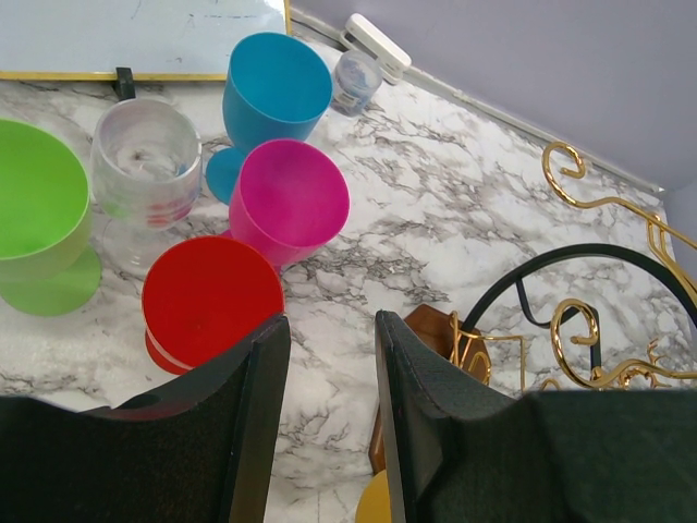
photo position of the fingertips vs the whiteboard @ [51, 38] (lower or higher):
lower
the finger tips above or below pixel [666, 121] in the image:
below
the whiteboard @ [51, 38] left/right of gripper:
left
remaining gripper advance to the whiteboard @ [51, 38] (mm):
318
